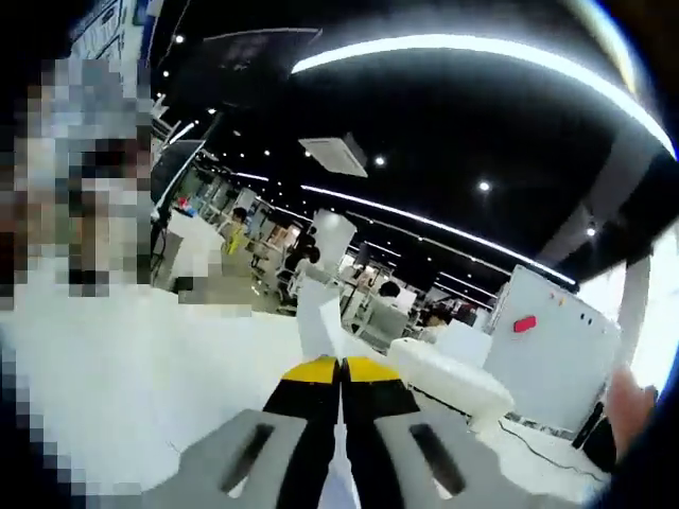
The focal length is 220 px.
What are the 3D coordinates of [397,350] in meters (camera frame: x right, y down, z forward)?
(0.164, 0.272, 0.596)

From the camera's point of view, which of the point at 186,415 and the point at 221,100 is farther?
the point at 221,100

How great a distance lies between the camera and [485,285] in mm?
5096

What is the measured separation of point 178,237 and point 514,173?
3666mm

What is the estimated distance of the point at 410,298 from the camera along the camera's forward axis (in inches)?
119.12

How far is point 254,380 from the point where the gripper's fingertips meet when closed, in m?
0.325

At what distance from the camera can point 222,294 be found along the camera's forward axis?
8.171 ft

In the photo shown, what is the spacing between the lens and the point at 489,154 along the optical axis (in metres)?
2.061

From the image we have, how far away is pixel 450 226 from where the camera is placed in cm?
402.8

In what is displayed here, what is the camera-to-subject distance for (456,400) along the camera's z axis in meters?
0.485

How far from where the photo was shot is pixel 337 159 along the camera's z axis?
10.833 feet

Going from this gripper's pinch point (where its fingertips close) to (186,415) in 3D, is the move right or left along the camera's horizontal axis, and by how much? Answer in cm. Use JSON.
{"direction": "left", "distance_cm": 20.8}

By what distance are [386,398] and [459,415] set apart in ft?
2.188

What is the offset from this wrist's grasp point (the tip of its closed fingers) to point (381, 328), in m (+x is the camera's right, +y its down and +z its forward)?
(0.432, 0.723, 2.202)

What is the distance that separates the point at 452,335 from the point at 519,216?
321.1 cm

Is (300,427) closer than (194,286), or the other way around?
(300,427)

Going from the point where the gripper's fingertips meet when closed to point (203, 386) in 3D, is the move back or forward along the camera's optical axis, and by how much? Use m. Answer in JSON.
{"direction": "forward", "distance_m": 0.122}

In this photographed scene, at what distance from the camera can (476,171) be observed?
8.104 ft

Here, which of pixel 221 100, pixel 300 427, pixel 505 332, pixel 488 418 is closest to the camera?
pixel 300 427

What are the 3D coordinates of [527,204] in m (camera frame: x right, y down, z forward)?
(2.715, -0.771, 2.326)

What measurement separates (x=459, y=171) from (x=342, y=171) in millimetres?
1932

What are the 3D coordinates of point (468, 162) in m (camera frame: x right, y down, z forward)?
(1.694, -1.255, 2.425)

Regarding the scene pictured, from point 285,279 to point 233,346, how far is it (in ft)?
10.827

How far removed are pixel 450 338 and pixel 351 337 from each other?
44.0 cm

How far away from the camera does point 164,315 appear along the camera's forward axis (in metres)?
0.346

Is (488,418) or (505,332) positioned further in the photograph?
(505,332)

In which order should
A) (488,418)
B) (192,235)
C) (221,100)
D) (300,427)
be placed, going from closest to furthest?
(300,427) → (488,418) → (221,100) → (192,235)
